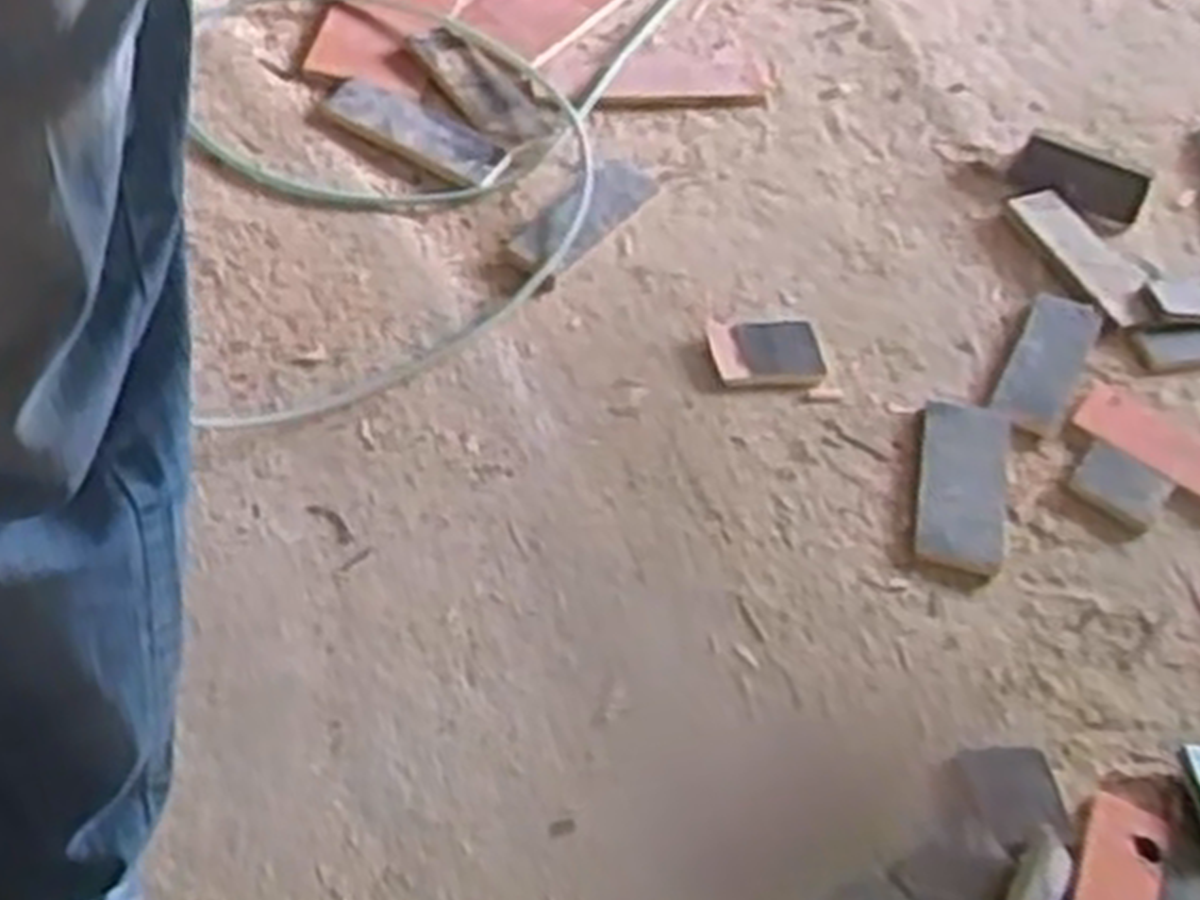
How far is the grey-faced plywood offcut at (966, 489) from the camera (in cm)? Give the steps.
Opposite edges: (968, 404), (957, 572)
Physical span ≈ 14.3 cm
Span in the image = sqrt((968 - 957)^2 + (572 - 404)^2) = 168 px
Focal length ≈ 1470 px
Distance = focal length * physical span / span in the image = 1470 * 14.3 / 168 = 125.1 cm
